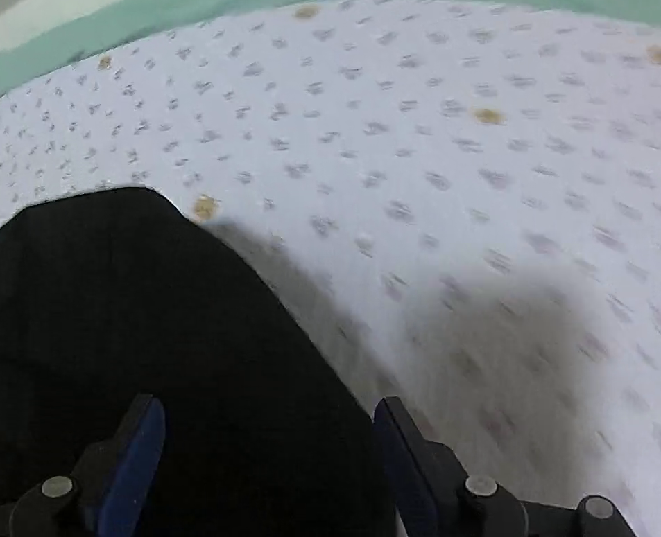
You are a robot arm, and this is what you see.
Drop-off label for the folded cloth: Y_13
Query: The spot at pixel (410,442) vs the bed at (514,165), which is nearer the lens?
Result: the spot at pixel (410,442)
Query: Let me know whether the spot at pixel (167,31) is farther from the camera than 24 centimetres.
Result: yes
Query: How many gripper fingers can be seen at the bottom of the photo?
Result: Two fingers
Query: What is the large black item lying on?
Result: The black item is lying on a white fabric with small grey marks and yellowish spots.
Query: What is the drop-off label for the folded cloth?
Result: Y_13
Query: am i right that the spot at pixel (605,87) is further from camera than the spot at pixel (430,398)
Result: yes
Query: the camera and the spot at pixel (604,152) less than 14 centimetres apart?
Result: no
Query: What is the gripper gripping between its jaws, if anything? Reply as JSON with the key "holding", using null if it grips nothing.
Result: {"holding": null}
